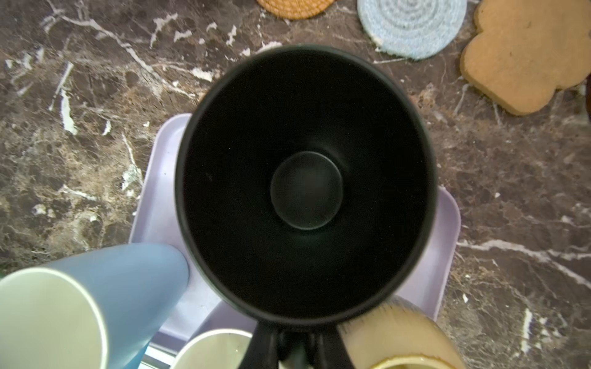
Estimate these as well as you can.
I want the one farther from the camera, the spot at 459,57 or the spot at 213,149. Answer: the spot at 459,57
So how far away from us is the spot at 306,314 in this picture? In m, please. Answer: 0.071 m
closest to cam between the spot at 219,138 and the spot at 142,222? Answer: the spot at 219,138
